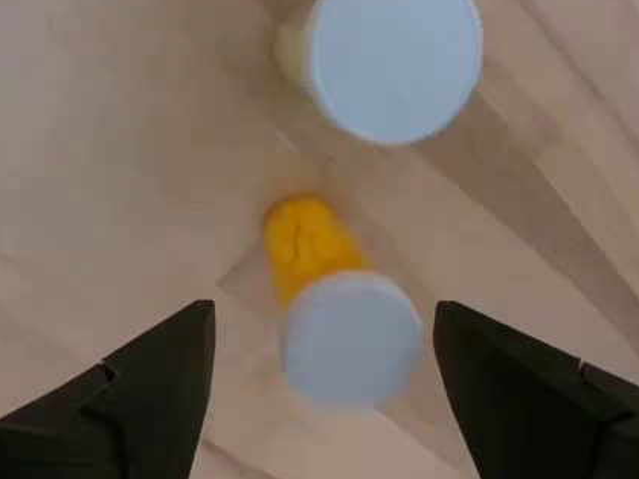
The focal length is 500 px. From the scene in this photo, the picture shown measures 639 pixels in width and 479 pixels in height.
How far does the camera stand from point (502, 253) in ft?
0.525

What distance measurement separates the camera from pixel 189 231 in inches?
5.42

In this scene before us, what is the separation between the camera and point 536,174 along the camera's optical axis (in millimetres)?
152

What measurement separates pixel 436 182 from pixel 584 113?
0.047 metres

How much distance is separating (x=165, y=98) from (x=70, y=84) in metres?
0.023

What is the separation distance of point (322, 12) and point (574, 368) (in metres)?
0.063

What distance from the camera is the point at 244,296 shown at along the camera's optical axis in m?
0.148

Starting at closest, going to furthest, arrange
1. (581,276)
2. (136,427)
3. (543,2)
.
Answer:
(136,427), (543,2), (581,276)

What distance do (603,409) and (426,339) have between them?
105 mm

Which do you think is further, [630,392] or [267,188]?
[267,188]

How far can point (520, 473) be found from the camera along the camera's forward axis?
7.8 centimetres

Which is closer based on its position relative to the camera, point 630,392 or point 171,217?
point 630,392

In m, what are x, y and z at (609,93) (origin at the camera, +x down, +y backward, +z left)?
(-0.042, -0.147, -0.083)

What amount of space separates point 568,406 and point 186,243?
0.103m

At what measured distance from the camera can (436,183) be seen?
0.147 m

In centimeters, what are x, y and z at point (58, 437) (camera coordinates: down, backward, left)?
(1.8, -4.4, 2.4)

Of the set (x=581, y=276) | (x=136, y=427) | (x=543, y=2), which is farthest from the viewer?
(x=581, y=276)

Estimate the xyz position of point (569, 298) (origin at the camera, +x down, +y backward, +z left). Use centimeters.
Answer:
(2.0, -17.1, -8.3)

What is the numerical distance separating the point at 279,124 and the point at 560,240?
0.097 m

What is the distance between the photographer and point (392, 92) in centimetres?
7.3

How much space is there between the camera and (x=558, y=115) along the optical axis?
14.7 centimetres

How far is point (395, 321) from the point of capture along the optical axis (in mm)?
87

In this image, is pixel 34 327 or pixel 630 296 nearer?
pixel 34 327
